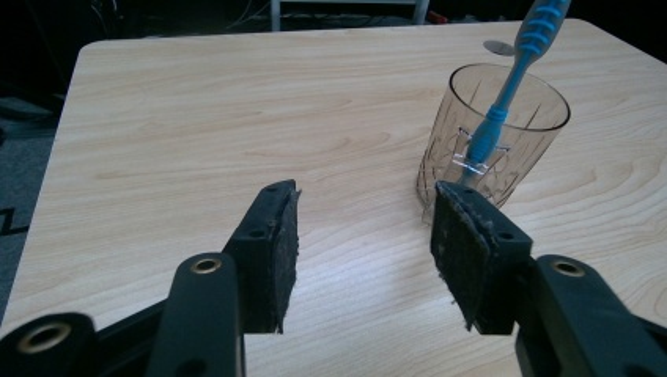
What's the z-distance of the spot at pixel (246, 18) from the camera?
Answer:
178.5 centimetres
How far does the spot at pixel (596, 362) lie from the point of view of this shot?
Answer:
4.6 centimetres
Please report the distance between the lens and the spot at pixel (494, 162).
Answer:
19.9 centimetres
